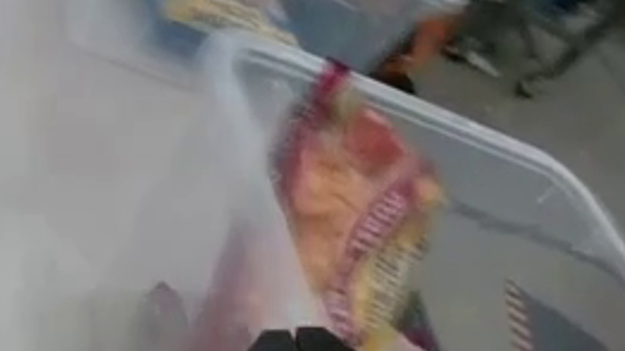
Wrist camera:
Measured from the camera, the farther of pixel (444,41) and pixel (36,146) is pixel (444,41).
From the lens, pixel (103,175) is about 43.2 cm away.
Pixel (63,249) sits 37.4 cm from the camera.
